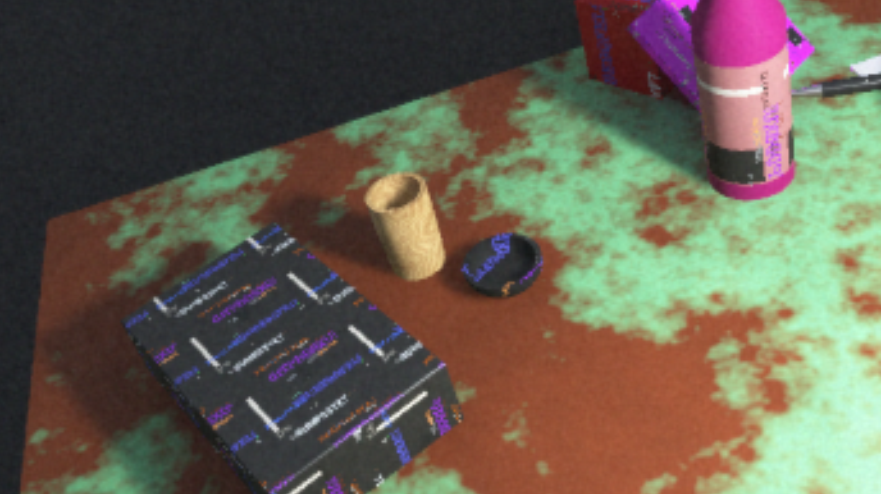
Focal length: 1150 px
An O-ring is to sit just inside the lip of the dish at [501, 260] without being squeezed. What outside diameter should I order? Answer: roughly 5 cm
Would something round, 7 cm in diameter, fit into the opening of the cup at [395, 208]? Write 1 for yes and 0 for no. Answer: 0
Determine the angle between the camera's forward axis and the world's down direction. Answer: roughly 50 deg
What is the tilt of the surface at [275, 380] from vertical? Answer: roughly 90 deg
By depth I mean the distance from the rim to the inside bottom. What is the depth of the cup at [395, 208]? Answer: roughly 7 cm
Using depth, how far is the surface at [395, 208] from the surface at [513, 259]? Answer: roughly 10 cm
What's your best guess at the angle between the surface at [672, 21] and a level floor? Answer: roughly 46 deg
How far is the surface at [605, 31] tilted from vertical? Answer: roughly 0 deg
